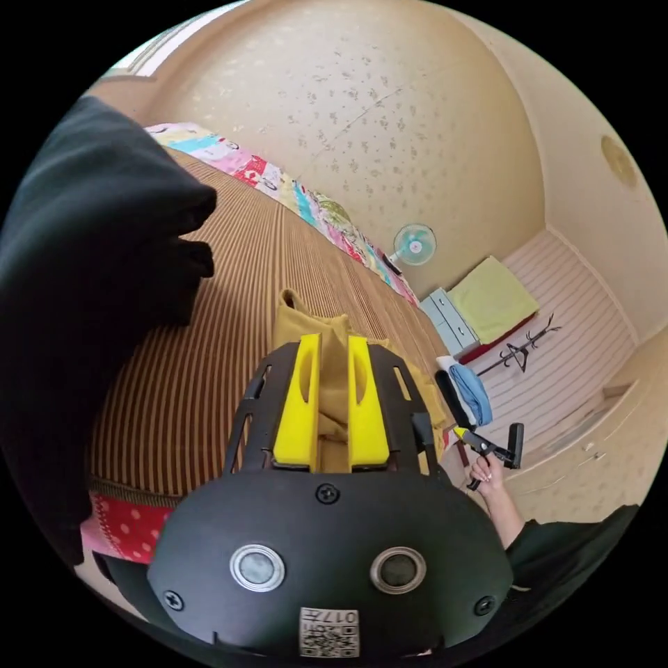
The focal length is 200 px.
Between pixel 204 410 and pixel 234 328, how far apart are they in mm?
117

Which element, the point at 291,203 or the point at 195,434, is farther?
the point at 291,203

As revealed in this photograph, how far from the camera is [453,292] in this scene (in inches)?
93.67

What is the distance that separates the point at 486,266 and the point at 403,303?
2042 mm

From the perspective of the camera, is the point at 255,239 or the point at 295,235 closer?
the point at 255,239

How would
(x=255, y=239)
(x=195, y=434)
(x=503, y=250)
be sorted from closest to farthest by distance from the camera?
(x=195, y=434)
(x=255, y=239)
(x=503, y=250)

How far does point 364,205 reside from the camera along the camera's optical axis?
56.76 inches

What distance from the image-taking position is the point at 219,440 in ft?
0.52

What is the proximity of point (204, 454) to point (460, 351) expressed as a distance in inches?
98.01

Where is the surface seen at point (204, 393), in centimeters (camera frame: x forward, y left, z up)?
(17.2, 13.9, -5.3)

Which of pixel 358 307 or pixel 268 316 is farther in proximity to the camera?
pixel 358 307

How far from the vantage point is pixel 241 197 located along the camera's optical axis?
1.517 ft

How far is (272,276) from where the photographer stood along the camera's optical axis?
0.37 meters

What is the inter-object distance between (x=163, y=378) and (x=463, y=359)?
2.84m

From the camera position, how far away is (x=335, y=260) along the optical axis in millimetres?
718

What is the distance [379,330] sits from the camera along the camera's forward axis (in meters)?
0.62

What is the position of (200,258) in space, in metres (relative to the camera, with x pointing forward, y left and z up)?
(0.186, 0.162, 0.098)

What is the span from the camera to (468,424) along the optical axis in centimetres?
68.8

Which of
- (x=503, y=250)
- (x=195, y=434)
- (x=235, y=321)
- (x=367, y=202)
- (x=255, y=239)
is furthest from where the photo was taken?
(x=503, y=250)

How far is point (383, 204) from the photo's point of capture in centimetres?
145.7

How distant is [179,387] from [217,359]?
0.06m

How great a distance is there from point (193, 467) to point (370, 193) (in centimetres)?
187.5

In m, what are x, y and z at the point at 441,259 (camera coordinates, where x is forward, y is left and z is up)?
(2.073, -1.265, 1.010)
